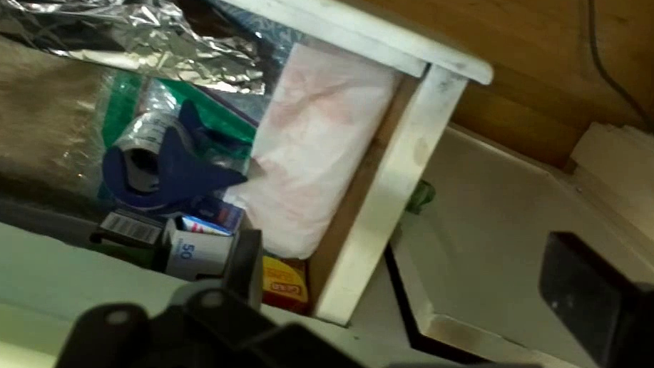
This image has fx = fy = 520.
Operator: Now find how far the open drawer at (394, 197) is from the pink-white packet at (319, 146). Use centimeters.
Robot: ~6.5 centimeters
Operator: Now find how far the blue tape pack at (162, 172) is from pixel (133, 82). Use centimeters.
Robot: ~7.6 centimeters
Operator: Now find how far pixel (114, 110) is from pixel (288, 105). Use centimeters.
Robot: ~13.2 centimeters
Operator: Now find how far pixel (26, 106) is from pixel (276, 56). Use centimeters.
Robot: ~18.4 centimeters
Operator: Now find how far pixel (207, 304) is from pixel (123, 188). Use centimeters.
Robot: ~24.7 centimeters
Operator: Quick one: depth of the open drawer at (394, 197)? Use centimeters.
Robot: Roughly 31.1 centimeters.
